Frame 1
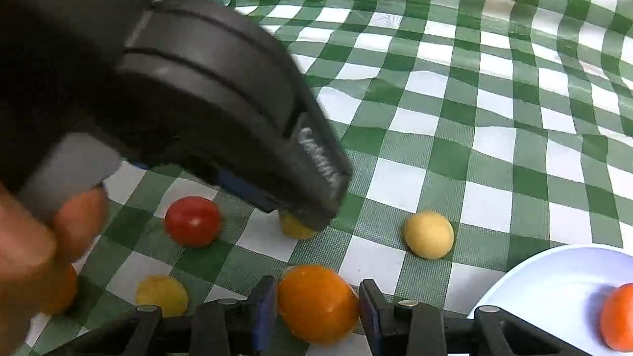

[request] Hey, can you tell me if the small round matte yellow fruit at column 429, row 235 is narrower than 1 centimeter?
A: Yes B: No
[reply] B
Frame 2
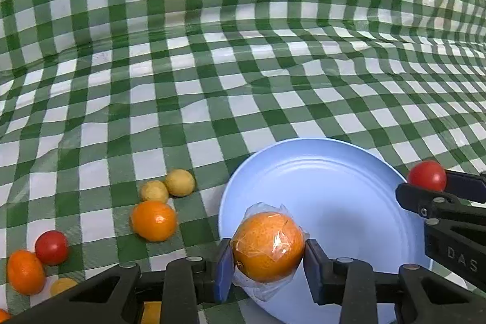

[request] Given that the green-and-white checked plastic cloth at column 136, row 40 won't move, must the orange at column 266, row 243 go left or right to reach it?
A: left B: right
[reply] A
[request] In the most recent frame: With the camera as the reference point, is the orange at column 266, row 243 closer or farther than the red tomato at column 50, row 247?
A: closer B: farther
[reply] A
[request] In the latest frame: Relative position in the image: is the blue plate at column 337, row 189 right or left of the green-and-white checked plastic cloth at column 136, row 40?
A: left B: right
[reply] B
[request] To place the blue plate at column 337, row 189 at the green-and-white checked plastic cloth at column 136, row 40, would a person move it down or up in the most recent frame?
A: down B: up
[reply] B
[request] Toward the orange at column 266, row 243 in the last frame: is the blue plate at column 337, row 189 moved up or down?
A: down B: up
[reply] A
